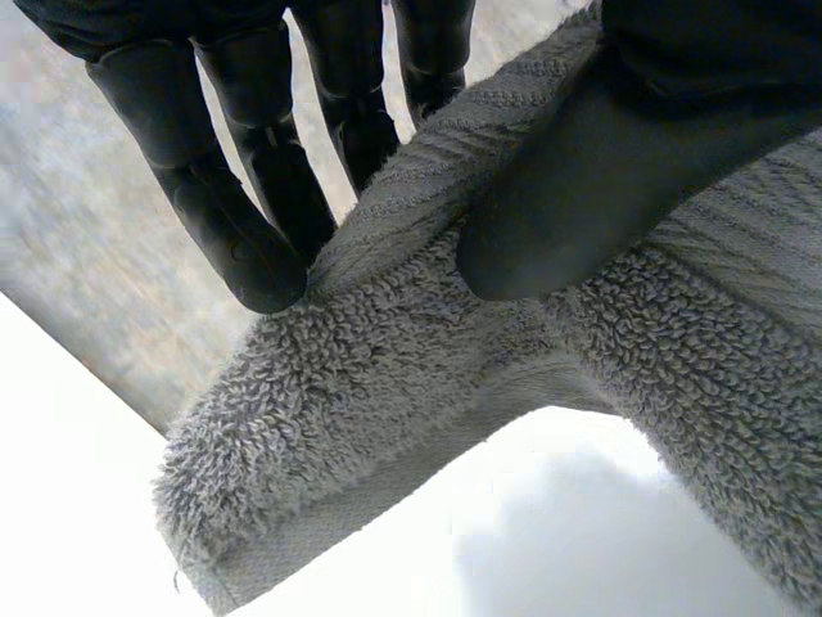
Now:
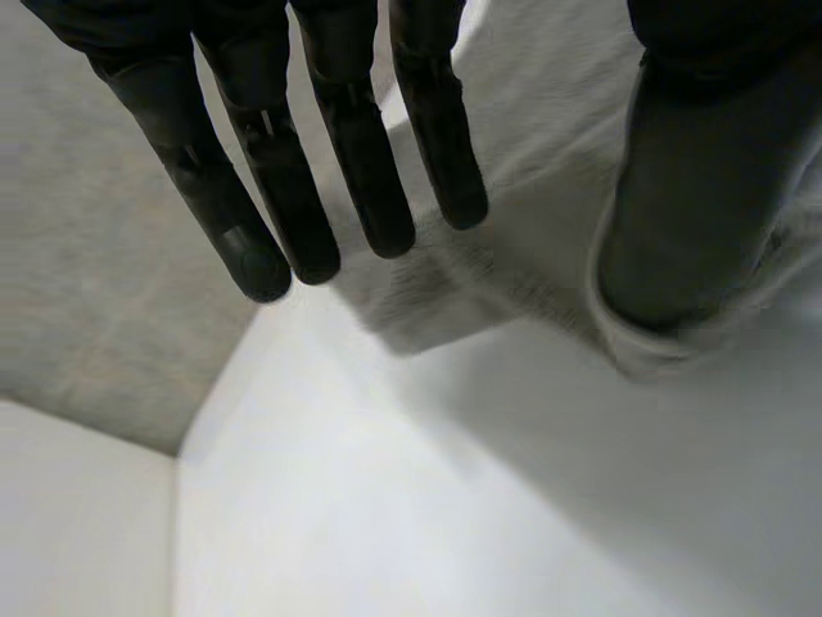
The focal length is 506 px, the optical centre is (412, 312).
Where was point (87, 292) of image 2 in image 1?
[182, 281]
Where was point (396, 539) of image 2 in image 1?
out of view
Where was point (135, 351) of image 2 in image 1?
[202, 350]
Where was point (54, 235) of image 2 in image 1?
[175, 219]
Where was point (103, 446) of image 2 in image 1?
[136, 432]
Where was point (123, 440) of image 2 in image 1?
[157, 429]
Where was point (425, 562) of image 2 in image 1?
out of view
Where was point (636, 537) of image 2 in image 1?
out of view
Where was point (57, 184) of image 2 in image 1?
hidden
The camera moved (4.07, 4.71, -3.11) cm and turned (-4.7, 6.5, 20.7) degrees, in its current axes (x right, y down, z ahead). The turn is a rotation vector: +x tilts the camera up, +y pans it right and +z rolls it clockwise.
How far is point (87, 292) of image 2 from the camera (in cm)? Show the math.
Match in image 1: (182, 281)
Lens distortion: small
With the camera's turn undone = (182, 281) rotated by (4.7, -6.5, -20.7) degrees = (106, 336)
Disparity in y = 336 − 292 = 44 px
Pixels from centre = 336 − 312 = 24 px
Depth = (focal length × move down − pixels from centre × move ahead) ÷ disparity = (506 × 4.71 − 24 × (-3.11)) ÷ 44 = (2383.26 − (-74.64)) ÷ 44 = 2457.9 ÷ 44 = 55.9 cm
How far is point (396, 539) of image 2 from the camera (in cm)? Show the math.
Match in image 1: out of view, so can't triangulate
Depth ≈ 19.7 cm
